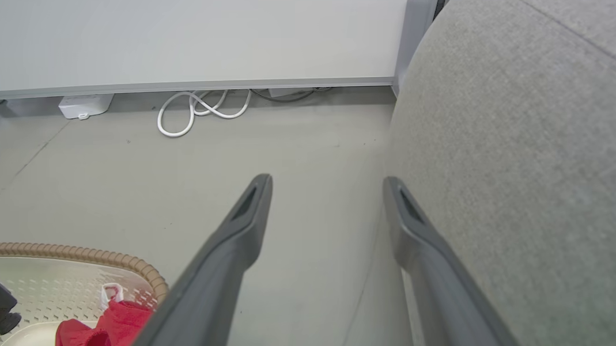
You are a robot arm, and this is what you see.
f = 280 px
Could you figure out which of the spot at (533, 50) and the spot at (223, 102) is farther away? spot at (223, 102)
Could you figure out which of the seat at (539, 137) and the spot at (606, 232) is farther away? seat at (539, 137)
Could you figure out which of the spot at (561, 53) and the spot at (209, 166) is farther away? spot at (209, 166)
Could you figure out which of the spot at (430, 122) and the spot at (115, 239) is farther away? spot at (115, 239)
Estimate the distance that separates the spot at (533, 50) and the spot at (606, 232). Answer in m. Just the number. 0.091
